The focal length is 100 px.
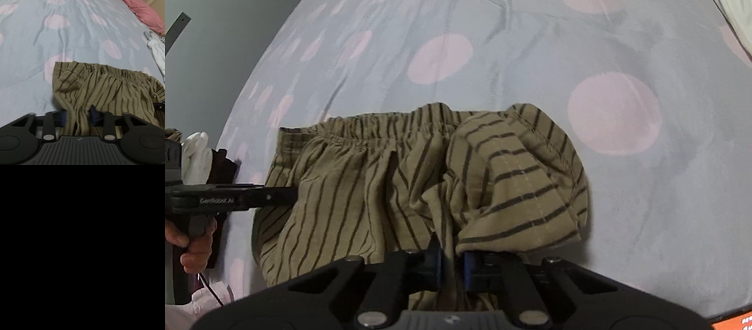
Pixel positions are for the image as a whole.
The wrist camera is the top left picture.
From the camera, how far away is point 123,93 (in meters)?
0.194

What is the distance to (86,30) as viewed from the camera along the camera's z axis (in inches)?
11.86

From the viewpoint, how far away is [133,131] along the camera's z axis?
62 millimetres

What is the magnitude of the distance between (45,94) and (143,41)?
57.4 centimetres

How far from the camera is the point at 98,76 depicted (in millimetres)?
193

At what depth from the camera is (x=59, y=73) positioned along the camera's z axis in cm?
17.1

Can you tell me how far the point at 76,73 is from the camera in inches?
6.85

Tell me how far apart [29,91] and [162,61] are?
60.3cm

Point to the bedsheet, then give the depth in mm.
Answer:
[23,59], 189 mm

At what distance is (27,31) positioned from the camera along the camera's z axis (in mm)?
216

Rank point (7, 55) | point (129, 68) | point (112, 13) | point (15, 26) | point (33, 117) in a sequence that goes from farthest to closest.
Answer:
point (112, 13), point (129, 68), point (15, 26), point (7, 55), point (33, 117)

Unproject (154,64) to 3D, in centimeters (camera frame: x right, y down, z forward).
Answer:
(36.7, -9.4, 43.5)

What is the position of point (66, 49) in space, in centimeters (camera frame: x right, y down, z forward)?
(-3.9, -8.0, 24.1)

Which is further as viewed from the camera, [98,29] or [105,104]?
[98,29]

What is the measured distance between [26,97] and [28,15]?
0.835 ft

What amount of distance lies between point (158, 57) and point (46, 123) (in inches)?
23.27

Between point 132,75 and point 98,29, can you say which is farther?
point 98,29

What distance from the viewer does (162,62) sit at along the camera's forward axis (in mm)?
427

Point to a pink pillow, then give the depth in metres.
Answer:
(144,13), 0.673 metres
